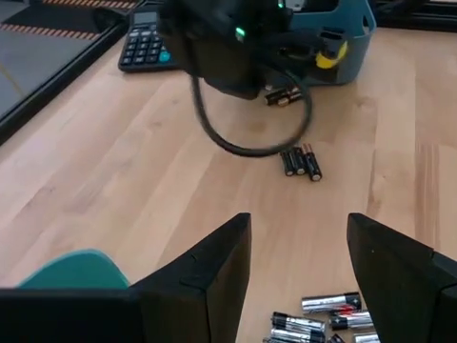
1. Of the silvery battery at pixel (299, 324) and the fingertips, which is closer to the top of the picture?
The fingertips are nearer the top of the picture than the silvery battery at pixel (299, 324).
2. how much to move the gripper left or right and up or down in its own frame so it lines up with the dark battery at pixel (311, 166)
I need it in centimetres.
The gripper should go 3.3 centimetres to the right and 5.4 centimetres down.
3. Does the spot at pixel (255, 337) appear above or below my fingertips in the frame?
In the frame, the spot at pixel (255, 337) is below the fingertips.
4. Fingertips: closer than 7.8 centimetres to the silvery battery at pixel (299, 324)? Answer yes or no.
No
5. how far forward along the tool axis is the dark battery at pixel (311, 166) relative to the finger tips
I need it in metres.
Roughly 0.233 metres.
